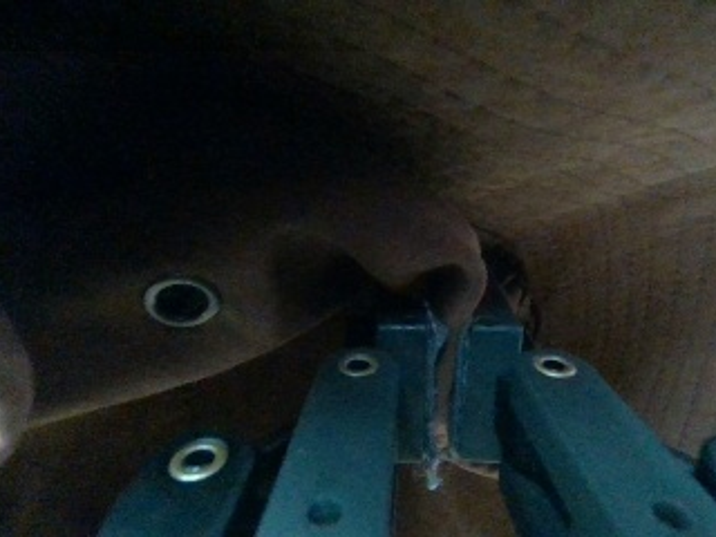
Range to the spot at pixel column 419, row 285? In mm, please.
around 93 millimetres
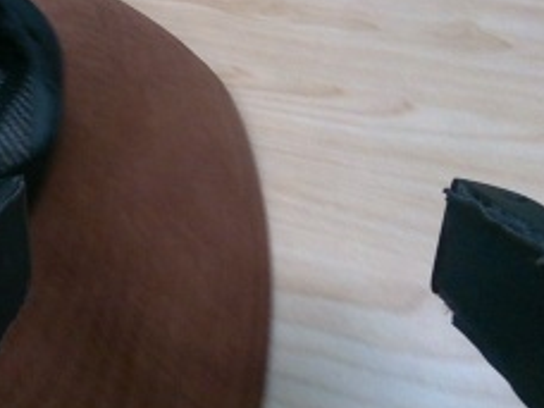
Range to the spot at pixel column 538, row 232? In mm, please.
around 83 millimetres
